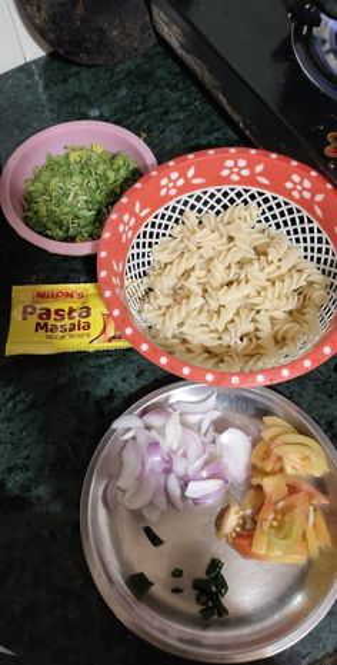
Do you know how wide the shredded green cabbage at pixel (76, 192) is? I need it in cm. 11.4cm or so.
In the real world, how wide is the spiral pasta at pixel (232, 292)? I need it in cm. It's about 14.1cm across.
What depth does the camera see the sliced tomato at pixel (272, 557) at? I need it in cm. The sliced tomato at pixel (272, 557) sits about 87.3cm away.
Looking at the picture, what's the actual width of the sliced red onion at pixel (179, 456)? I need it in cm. Somewhere near 10.8cm.
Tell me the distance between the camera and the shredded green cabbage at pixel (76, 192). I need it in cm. About 105.3cm from the camera.
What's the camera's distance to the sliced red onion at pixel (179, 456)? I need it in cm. Looks like 91.8cm.
